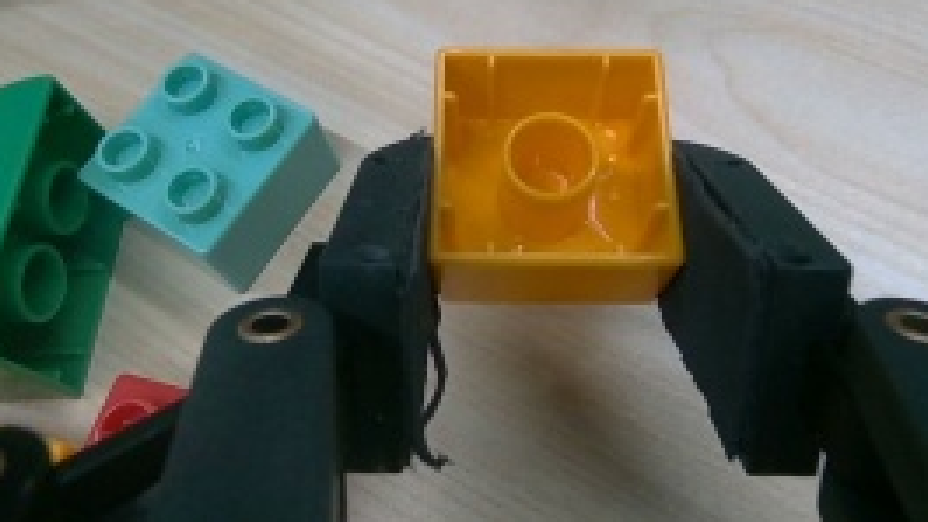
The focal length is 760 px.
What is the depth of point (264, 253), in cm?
14.1
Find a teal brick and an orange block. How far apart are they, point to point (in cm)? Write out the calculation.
Teal brick: at (215, 162), depth ≈ 13.3 cm
Orange block: at (555, 229), depth ≈ 9.8 cm
Difference across the image ≈ 5.7 cm
Depth difference = 13.3 - 9.8 = 3.5 cm
Total distance = √(difference across the image² + depth difference²) = √(5.7² + 3.5²) = 6.7 cm
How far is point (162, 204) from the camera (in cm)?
13.0
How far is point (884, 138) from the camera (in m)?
0.148
